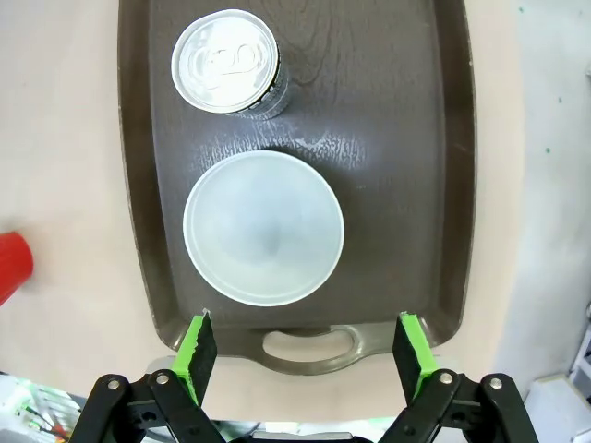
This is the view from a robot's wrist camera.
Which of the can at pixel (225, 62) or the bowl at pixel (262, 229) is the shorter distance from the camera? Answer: The can.
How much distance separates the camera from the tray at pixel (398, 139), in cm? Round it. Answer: 26 cm.
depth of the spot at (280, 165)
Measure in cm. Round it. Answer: 24 cm.
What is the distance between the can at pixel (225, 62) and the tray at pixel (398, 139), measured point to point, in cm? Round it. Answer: 17 cm.
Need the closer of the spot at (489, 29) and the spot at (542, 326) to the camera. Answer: The spot at (489, 29).
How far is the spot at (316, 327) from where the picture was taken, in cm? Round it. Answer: 31 cm.
